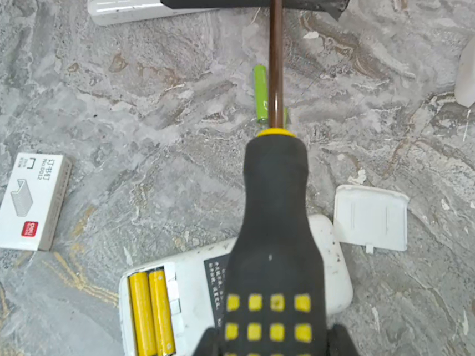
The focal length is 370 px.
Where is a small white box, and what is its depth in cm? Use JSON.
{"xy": [25, 225], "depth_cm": 22.8}
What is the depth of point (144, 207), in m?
0.250
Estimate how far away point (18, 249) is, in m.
0.223
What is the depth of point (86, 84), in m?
0.284
